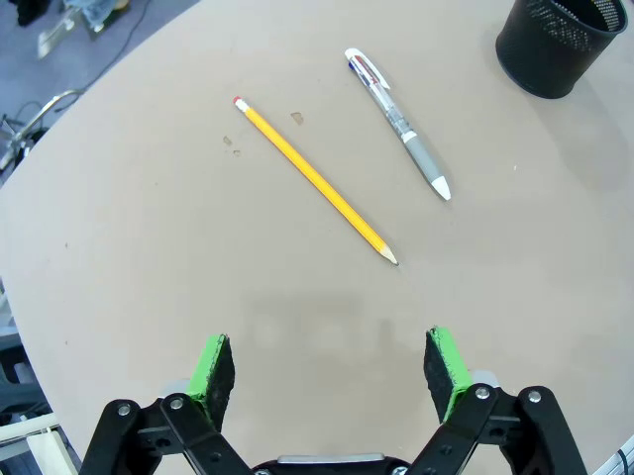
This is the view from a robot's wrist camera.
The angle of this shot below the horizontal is 79°.
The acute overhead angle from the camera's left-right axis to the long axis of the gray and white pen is 63°.
